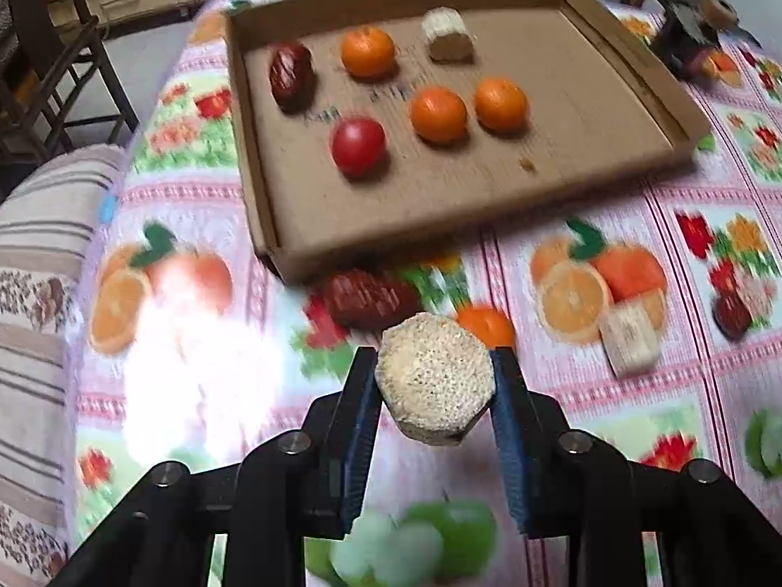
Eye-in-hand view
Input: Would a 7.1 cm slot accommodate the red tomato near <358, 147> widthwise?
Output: yes
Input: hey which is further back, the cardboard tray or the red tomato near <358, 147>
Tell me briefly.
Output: Probably the cardboard tray.
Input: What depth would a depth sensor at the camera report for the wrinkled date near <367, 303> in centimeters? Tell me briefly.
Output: 18.7 cm from the camera.
